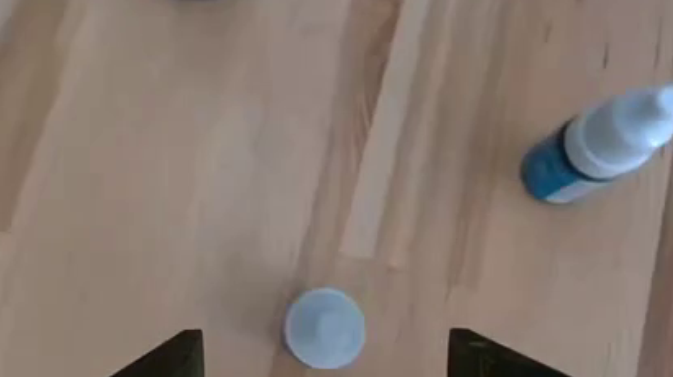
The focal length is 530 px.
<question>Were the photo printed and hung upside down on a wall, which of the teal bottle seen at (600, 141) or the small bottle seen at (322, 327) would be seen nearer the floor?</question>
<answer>The teal bottle</answer>
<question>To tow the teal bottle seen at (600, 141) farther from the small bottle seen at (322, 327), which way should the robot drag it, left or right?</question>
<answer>Right</answer>
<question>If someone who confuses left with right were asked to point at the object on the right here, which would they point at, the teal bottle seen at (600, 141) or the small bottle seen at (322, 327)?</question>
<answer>The small bottle</answer>
